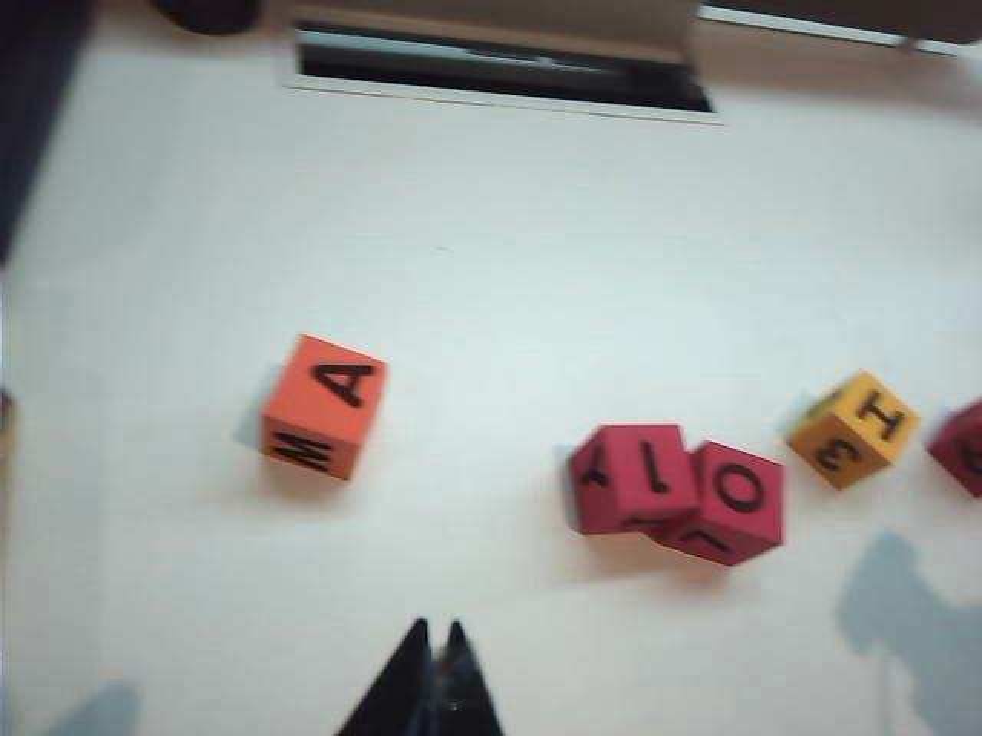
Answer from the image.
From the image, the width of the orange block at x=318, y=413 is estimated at 5.0 cm.
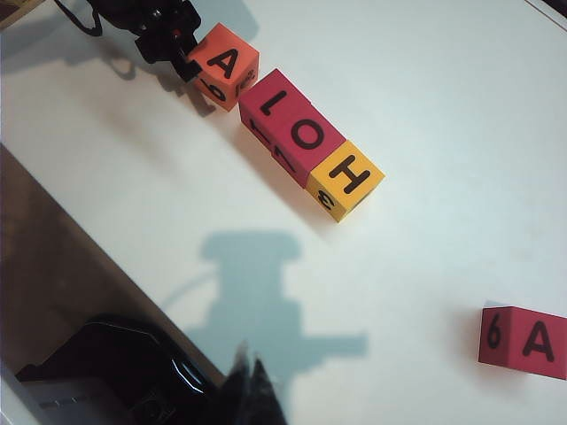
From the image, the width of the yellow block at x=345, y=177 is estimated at 6.1 cm.
